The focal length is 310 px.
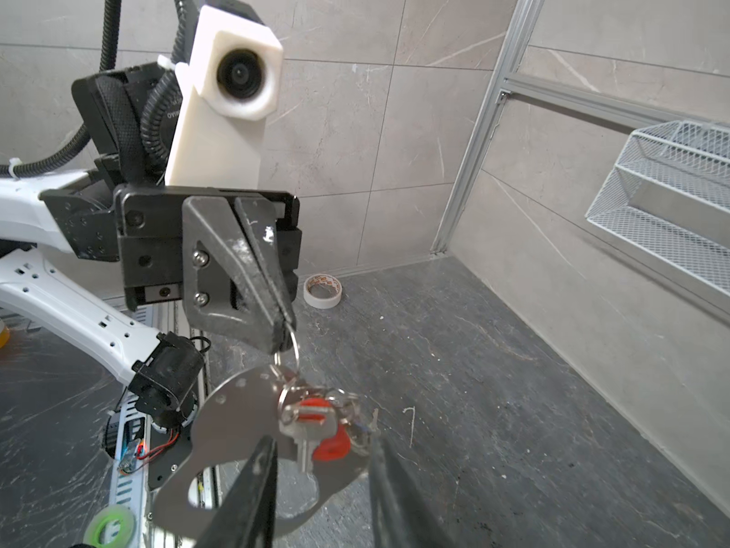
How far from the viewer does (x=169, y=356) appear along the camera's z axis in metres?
0.386

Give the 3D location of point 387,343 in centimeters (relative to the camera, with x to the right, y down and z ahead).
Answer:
(4.1, 13.8, 65.9)

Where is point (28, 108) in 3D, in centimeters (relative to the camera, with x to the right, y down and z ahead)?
(-51.1, -23.6, 39.9)

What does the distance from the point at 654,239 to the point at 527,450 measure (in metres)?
0.357

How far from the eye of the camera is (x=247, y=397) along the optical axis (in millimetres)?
117

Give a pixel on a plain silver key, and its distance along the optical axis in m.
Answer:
(305, 443), 0.118 m

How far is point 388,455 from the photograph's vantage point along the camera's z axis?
82 millimetres

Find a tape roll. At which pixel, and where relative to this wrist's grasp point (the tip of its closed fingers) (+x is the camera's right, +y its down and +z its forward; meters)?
(321,291), offset (-0.096, -0.010, 0.638)

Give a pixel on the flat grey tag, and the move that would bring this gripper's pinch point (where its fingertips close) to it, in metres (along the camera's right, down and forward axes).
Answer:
(232, 427), offset (-0.041, 0.009, 0.027)

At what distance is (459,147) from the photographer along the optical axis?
2.773ft

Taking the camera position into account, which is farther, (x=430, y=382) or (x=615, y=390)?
(x=615, y=390)

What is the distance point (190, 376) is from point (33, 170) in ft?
0.923

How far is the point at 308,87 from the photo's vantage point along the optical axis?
0.582m

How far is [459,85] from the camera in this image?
29.17 inches

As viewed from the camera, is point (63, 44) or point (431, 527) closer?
point (431, 527)

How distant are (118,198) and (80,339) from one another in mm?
334

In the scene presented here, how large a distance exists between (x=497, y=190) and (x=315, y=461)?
84.0 cm

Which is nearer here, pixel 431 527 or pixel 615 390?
pixel 431 527

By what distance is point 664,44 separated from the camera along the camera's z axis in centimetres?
55.4

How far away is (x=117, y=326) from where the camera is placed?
0.360 meters
